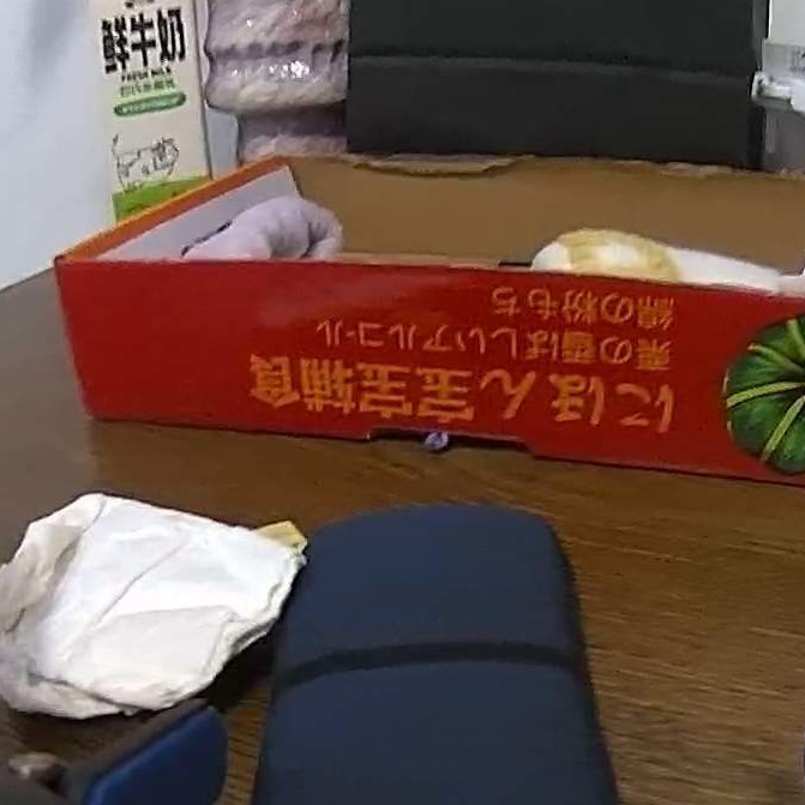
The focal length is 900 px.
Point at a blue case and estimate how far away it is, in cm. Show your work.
Pixel: (433, 715)
Edge pixels: (262, 735), (600, 725)
Size in the image = sqrt((600 - 262)^2 + (735 - 725)^2) = 338 px
Physical size ≈ 6.8 cm
Depth = focal length * physical size / size in the image = 900 * 6.8 / 338 = 18.1 cm
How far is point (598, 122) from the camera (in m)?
0.48
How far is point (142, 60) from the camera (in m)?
0.51
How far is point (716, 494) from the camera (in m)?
0.30
